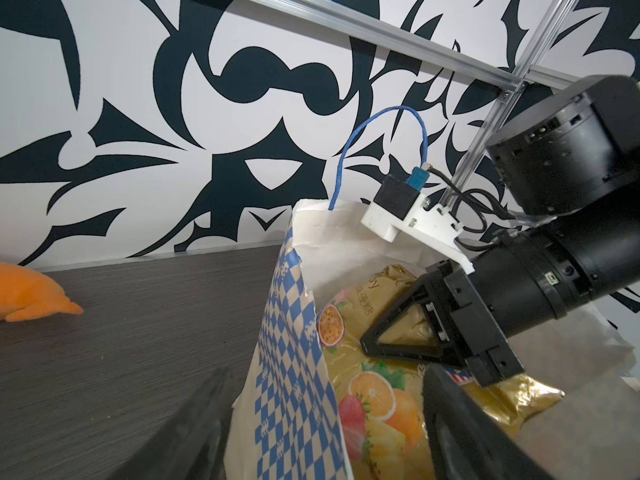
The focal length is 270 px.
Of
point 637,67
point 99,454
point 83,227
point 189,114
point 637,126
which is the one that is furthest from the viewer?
point 637,67

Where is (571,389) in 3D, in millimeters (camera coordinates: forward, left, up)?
(251, -236, -131)

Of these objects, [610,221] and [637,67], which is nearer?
[610,221]

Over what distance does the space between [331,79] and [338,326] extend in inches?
16.19

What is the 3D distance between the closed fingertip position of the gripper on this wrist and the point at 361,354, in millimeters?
141

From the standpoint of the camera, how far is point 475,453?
2.52 inches

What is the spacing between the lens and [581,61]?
1.864 ft

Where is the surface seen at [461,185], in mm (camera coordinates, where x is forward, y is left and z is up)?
(822, -441, 160)

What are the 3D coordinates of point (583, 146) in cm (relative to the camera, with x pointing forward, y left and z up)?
(14.0, -14.2, 4.7)

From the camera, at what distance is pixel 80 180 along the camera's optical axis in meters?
0.394

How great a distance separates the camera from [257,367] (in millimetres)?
240

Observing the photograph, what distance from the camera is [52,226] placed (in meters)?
0.413

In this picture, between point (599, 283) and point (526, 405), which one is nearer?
point (599, 283)

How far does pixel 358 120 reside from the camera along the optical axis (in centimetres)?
55.1

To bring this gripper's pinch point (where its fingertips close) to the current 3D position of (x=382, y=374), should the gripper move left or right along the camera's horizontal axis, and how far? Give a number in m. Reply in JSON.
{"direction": "right", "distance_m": 0.048}

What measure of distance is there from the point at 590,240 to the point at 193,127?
47.7cm

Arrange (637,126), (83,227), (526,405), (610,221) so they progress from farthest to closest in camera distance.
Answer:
(83,227), (526,405), (610,221), (637,126)

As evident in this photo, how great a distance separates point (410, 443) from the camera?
18.9cm

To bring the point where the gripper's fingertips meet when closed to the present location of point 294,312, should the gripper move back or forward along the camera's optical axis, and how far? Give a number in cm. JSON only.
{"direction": "forward", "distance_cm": 8.7}

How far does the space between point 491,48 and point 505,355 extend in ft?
2.276

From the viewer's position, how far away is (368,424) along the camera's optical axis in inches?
7.80

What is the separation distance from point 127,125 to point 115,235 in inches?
7.19

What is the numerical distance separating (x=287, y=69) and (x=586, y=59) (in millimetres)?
661

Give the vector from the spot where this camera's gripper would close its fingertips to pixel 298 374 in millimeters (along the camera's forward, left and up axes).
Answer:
(75, 14, -31)

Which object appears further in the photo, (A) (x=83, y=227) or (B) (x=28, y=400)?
(A) (x=83, y=227)

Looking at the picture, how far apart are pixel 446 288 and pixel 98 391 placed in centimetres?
40.0

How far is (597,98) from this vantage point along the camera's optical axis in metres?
0.134
